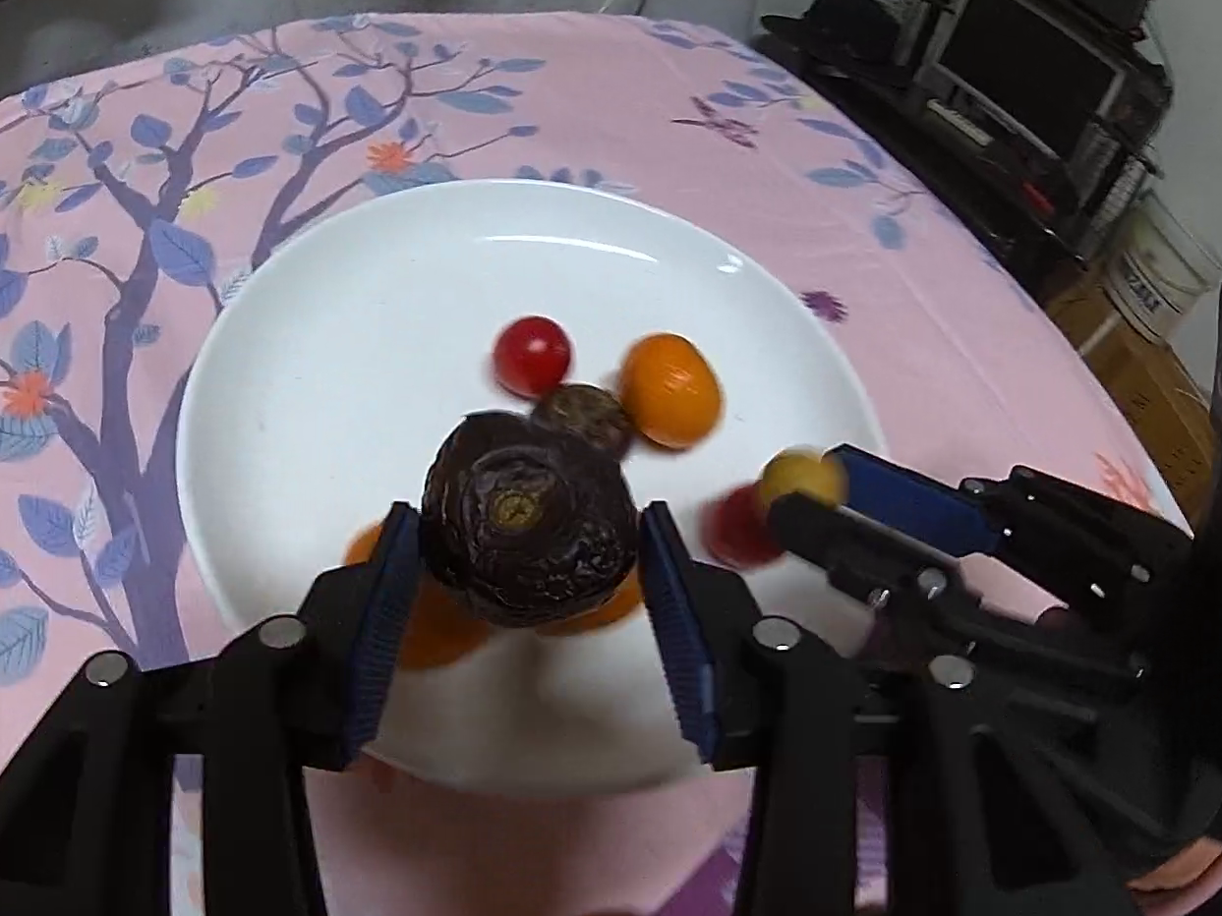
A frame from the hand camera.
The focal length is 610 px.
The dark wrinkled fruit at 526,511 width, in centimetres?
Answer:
Around 4.3 cm across.
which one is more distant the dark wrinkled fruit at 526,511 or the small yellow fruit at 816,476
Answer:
That would be the small yellow fruit.
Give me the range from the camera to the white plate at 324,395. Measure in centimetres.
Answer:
Depth: 21.6 cm.
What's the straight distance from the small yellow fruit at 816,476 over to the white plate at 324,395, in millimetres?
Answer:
approx 168 mm
